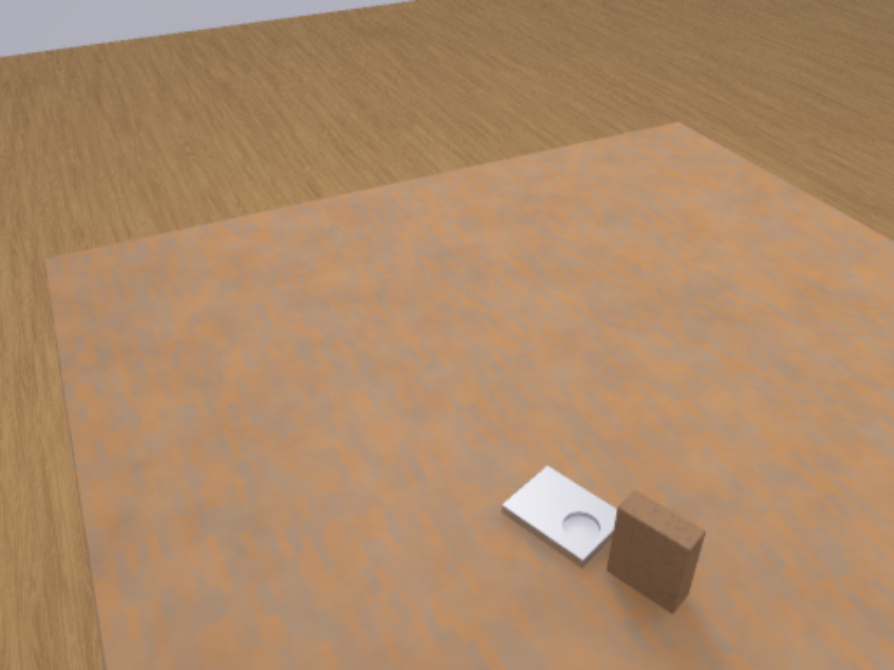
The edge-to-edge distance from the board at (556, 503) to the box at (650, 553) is 1.5 cm.
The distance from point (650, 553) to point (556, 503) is 10.7 cm.
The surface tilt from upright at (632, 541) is 0 degrees.
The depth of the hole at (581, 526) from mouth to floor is 0.5 cm.
